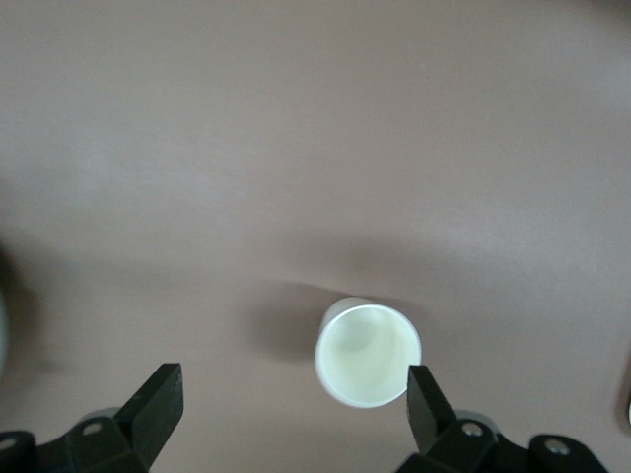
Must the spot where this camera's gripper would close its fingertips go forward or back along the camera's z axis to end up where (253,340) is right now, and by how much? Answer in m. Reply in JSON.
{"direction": "forward", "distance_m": 0.188}

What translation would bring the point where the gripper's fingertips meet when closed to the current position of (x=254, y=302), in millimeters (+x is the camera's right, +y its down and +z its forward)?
(-48, -6, 186)

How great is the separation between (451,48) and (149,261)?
337mm

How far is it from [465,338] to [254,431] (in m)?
0.220

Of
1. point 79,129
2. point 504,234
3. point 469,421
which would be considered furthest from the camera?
point 504,234

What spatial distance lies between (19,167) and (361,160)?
0.974ft

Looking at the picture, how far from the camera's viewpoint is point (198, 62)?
13.06 inches

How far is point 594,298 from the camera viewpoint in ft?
1.246

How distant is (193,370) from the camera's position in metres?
0.349

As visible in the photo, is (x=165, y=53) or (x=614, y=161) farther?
(x=614, y=161)

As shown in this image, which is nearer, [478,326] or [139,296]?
[139,296]

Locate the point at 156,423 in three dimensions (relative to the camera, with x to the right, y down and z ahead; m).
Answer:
(-0.055, 0.062, 0.129)

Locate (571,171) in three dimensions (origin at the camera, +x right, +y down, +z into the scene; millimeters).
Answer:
(246, -67, 369)

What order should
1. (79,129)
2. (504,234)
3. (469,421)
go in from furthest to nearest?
(504,234) → (79,129) → (469,421)

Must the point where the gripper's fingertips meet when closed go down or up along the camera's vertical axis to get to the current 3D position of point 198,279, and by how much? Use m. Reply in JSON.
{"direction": "up", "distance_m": 0.027}

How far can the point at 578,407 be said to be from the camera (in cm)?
38.6

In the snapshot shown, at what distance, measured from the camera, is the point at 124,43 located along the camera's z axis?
0.325 metres

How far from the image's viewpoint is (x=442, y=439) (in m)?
0.103

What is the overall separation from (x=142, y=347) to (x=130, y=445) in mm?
256

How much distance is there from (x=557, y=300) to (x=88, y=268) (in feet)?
1.457

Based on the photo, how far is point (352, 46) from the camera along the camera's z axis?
1.124 feet

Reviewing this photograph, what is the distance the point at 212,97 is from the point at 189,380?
0.842 feet

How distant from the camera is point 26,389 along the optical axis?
33.7 centimetres

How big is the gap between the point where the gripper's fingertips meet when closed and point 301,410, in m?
0.219

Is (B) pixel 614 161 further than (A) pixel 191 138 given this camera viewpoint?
Yes

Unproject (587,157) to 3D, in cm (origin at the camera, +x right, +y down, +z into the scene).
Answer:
(26.2, -8.2, 36.9)

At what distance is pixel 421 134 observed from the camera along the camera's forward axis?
353 mm
